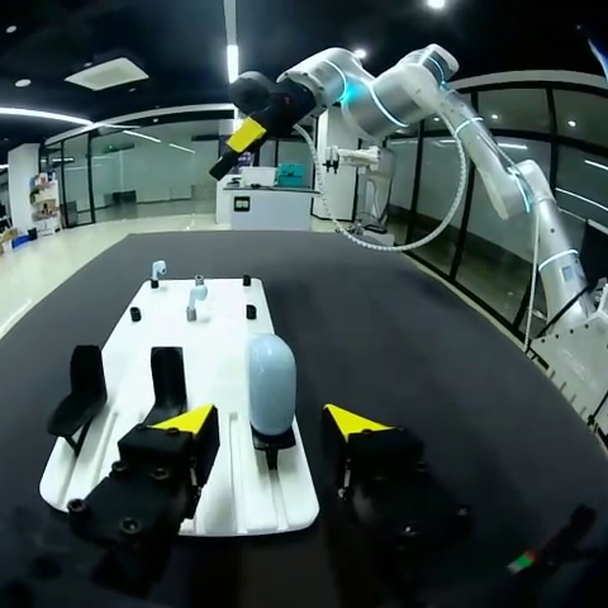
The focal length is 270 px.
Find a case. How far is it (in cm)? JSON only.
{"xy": [272, 380], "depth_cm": 11.0}
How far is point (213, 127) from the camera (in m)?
3.906
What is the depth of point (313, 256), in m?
0.489
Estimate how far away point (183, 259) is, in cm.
44.3
